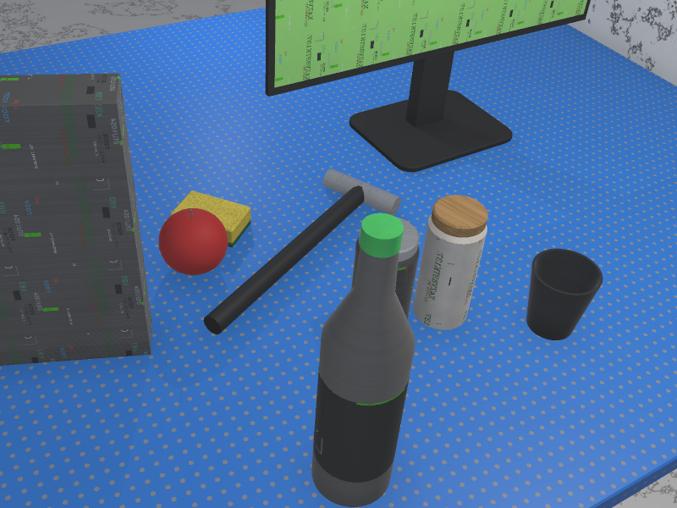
Does the camera see the bottle @ (363, 375) from a shorter distance than the jar @ (450, 261)? Return JSON.
Answer:
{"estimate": true}
Distance of the monitor @ (397, 38) from the lens? In cm, please. Return JSON.
Answer:
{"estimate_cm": 108.0}
Estimate depth: point (336, 134). In cm, please. Return JSON.
Answer:
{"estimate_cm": 121.1}
Is the hammer @ (302, 245) less than 40 centimetres from the camera? Return JSON.
Answer:
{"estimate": false}
the camera and point (525, 147) less than 200 centimetres apart? Return JSON.
Answer:
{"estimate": true}
Is the distance from the camera to point (580, 13) smaller than the distance from the camera to point (526, 322)? Return JSON.
Answer:
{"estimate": false}
distance from the hammer @ (302, 245) to the monitor @ (397, 38)? In cm, please. Return JSON.
Answer:
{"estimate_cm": 33.3}
Answer this for the image: point (570, 425) closer to the camera than point (492, 242)? Return JSON.
Answer:
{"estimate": true}
